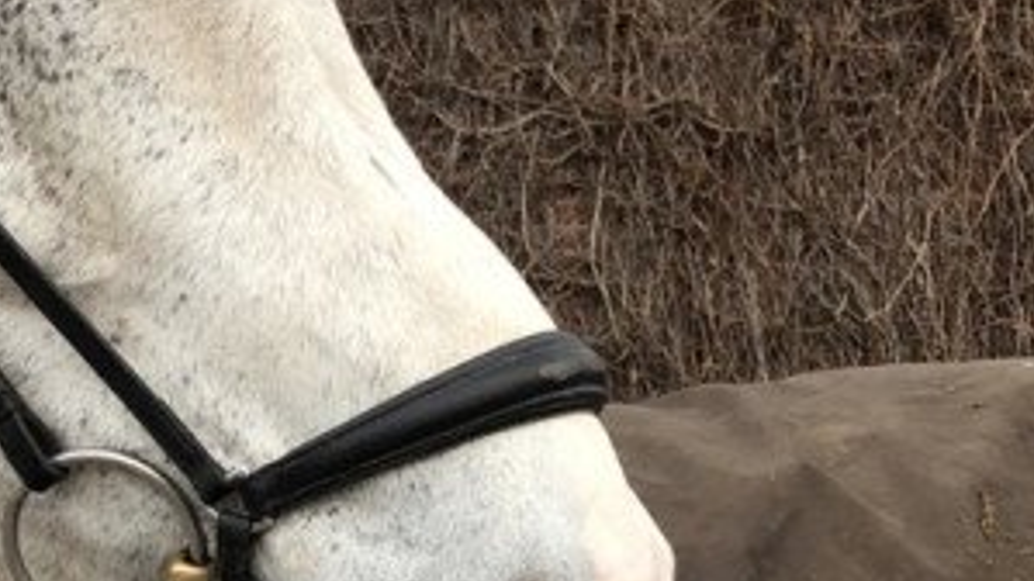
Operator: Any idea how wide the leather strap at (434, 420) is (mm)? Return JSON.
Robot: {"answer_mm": 25}
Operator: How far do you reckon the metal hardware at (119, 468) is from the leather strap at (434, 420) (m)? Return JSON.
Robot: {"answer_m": 0.141}
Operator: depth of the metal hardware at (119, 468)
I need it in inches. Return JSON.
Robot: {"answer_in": 47.3}
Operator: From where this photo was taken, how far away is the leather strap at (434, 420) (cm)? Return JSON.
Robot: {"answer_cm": 112.1}
